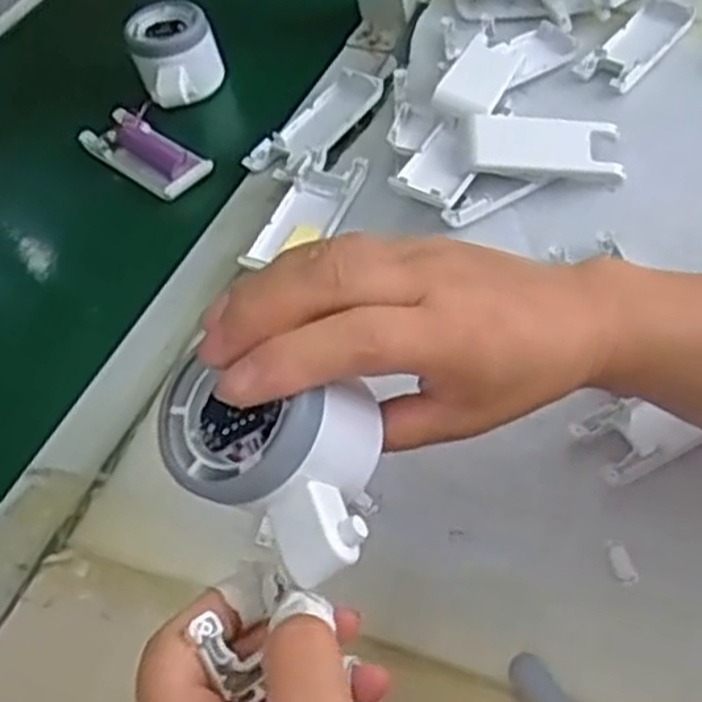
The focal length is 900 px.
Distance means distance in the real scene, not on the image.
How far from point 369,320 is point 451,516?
6.96 inches

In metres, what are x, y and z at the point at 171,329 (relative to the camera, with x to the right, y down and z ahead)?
(-0.100, -0.012, 0.540)

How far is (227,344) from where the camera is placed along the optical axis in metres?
0.285

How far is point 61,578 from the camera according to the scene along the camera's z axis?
0.448 meters

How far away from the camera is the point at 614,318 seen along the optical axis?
0.335 meters

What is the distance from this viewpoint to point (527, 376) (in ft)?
1.043

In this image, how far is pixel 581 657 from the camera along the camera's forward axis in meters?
0.372

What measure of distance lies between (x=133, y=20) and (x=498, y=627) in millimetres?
504

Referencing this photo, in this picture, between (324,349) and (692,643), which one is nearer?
(324,349)

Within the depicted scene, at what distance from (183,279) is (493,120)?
8.32 inches

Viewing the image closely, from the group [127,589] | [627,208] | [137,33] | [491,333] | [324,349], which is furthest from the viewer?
[137,33]

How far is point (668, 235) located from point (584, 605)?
23.8cm

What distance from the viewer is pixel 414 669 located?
0.385 meters

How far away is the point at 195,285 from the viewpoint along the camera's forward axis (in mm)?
561

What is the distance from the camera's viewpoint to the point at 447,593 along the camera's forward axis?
40.1 centimetres

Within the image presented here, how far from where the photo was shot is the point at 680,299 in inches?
13.57

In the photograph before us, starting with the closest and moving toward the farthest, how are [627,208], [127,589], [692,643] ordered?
[692,643] → [127,589] → [627,208]

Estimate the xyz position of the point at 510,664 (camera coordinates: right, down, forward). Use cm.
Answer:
(6.9, 13.4, 37.7)

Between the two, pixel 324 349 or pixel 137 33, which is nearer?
pixel 324 349

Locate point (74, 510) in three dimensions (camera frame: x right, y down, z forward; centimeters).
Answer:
(-13.3, 7.9, 46.7)

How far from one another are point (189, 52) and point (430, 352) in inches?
17.45

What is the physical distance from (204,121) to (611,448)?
1.359ft

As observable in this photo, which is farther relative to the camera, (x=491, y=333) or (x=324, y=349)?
(x=491, y=333)
